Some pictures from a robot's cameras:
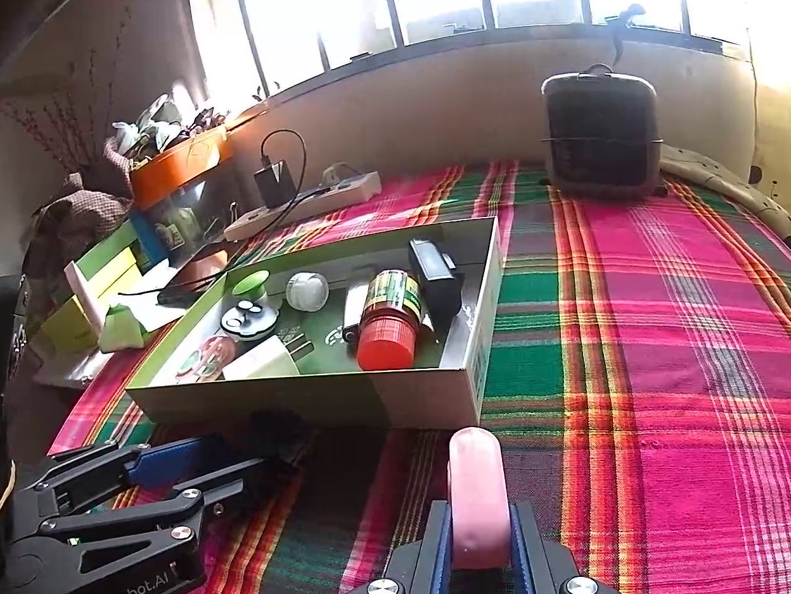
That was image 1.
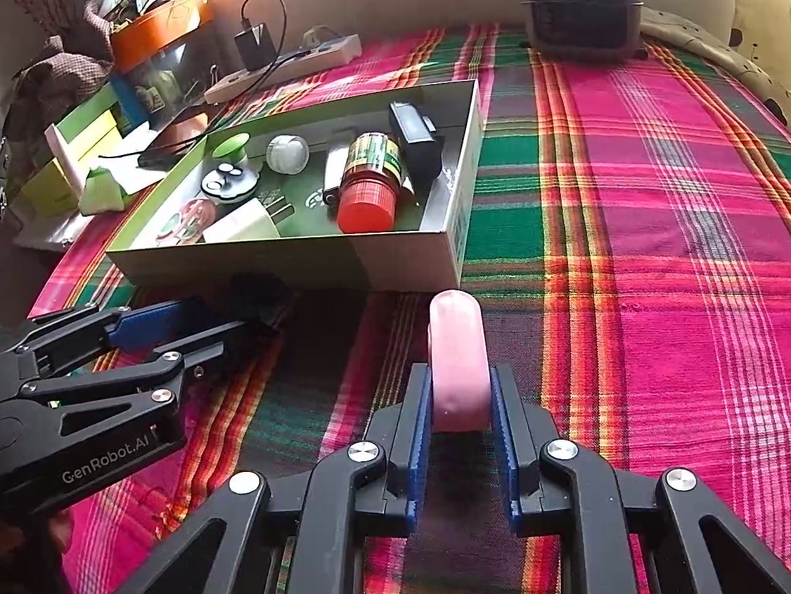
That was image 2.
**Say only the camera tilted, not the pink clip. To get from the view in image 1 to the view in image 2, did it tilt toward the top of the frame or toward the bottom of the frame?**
toward the bottom of the frame

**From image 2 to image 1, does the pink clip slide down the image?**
yes

